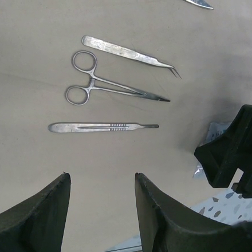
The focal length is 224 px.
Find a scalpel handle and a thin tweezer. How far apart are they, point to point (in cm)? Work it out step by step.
Scalpel handle: pixel (101, 126), depth ~ 26.4 cm
Thin tweezer: pixel (129, 55), depth ~ 24.1 cm
Gap across the image ~ 8.2 cm
Depth gap = 26.4 - 24.1 = 2.3 cm
Straight-line distance = sqrt(gap across the image**2 + depth gap**2) = sqrt(8.2**2 + 2.3**2) = 8.5 cm
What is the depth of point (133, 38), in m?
0.236
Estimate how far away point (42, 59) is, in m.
0.218
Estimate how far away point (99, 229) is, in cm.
32.8
